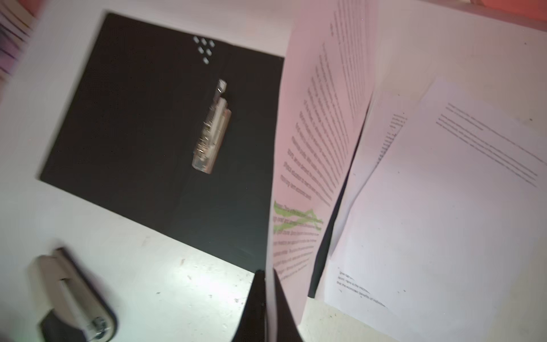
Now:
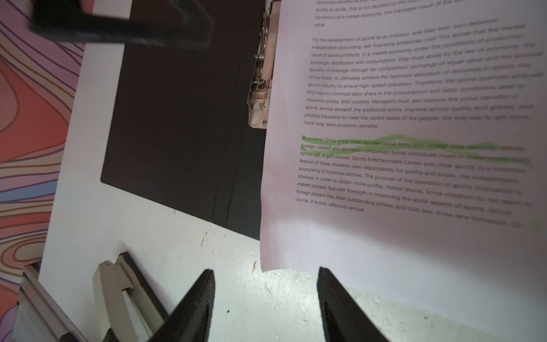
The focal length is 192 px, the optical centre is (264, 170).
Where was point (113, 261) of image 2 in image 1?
[47, 255]
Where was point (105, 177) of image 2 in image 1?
[47, 177]
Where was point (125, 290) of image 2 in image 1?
[62, 279]
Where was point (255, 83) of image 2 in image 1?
[201, 140]
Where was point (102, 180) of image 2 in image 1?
[41, 179]
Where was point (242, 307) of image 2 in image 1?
[169, 289]
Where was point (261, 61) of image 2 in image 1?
[208, 127]
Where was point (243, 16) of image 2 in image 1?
[201, 89]
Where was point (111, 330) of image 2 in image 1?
[53, 311]
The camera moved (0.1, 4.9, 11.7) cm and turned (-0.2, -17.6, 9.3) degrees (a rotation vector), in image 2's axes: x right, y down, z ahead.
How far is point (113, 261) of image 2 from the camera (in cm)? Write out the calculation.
Same point in image 1: (47, 255)
Lens distortion: small, but non-square pixels can throw off triangulation
Depth ≈ 28.5 cm
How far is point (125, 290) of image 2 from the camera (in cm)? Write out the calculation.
Same point in image 1: (62, 279)
Lens distortion: small, but non-square pixels can throw off triangulation
Depth ≈ 24.1 cm
